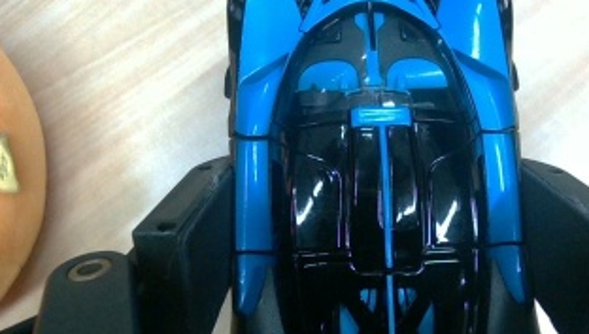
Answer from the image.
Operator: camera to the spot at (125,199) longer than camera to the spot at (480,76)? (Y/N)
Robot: Y.
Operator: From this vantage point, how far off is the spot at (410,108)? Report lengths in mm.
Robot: It's 84 millimetres away.
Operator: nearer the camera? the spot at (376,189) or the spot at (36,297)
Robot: The spot at (376,189) is closest.
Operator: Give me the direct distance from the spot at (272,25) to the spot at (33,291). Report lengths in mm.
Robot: Roughly 151 millimetres in a straight line.
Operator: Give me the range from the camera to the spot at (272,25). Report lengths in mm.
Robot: The depth is 93 millimetres.
